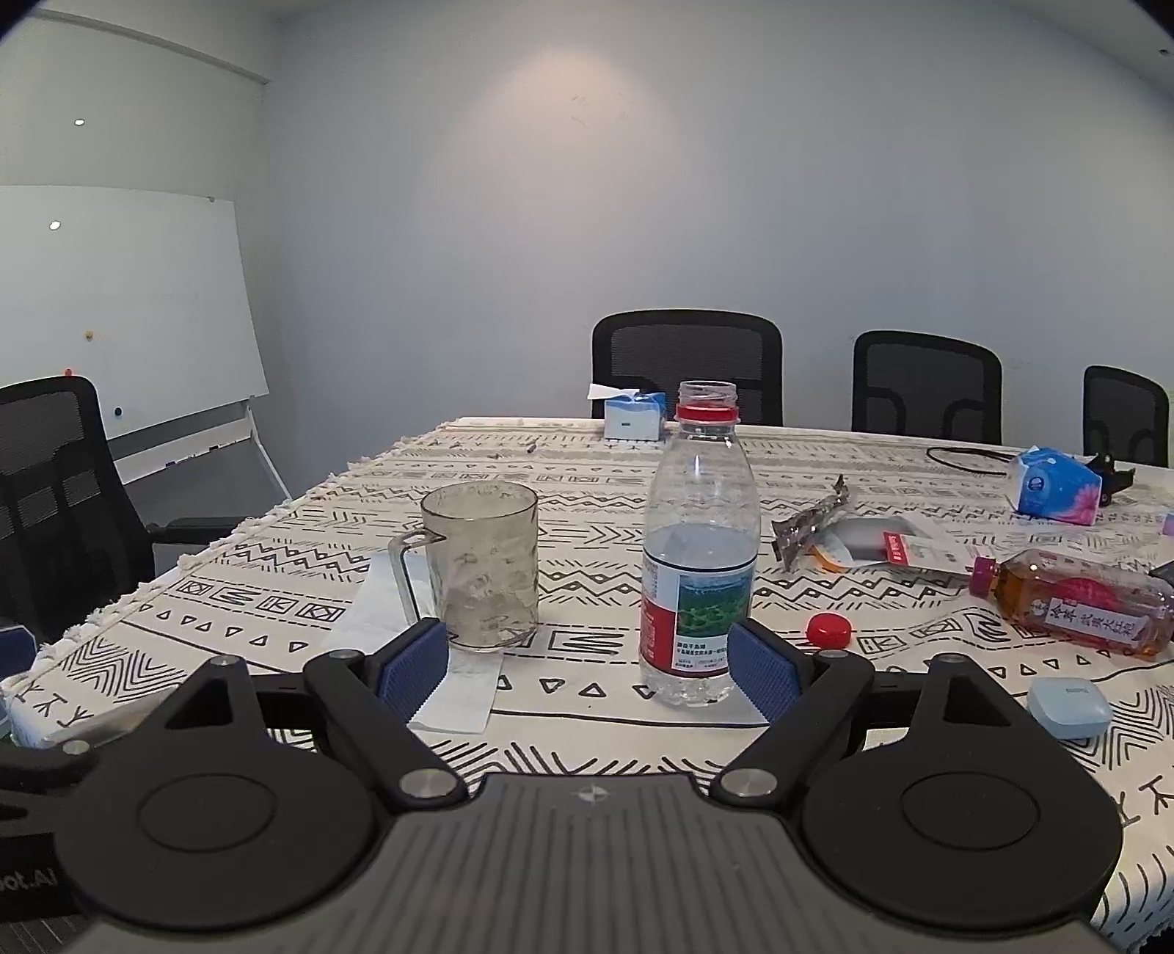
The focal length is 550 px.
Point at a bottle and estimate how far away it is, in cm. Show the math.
Position in the image: (703, 525)
Edge pixels: (643, 541), (758, 545)
Size in the image = sqrt((758 - 643)^2 + (545 - 541)^2) = 115 px
True size: about 5.8 cm
Distance = focal length * true size / size in the image = 550 * 5.8 / 115 = 27.7 cm
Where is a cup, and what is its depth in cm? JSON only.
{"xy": [478, 528], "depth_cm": 31.3}
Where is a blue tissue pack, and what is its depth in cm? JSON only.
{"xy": [1054, 485], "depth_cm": 53.4}
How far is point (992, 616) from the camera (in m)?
0.346
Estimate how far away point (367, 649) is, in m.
0.327
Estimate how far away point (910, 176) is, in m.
1.445
